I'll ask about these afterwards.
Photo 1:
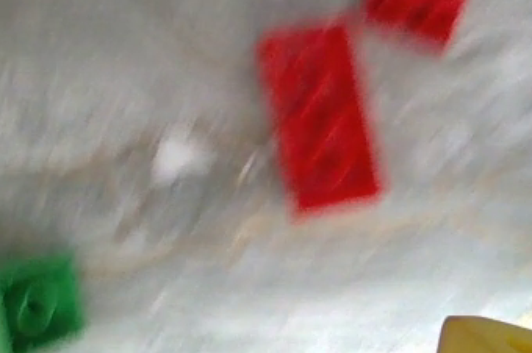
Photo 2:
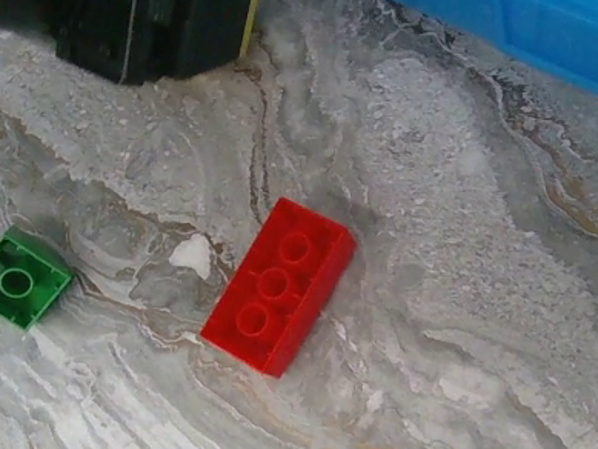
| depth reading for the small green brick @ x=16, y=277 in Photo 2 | 26.2 cm |
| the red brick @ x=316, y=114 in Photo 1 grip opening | 3.1 cm |
